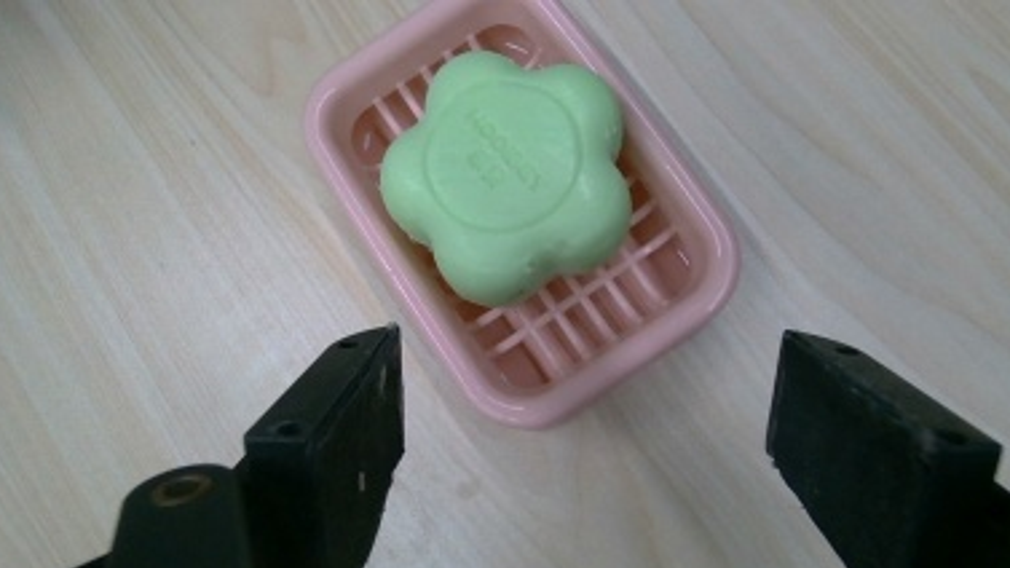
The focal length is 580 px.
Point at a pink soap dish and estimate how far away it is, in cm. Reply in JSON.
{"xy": [537, 355], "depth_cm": 17.3}
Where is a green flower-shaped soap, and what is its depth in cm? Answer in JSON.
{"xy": [505, 191], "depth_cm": 14.0}
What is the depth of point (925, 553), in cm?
6.8
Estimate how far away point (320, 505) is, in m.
0.07
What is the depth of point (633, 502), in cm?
17.9
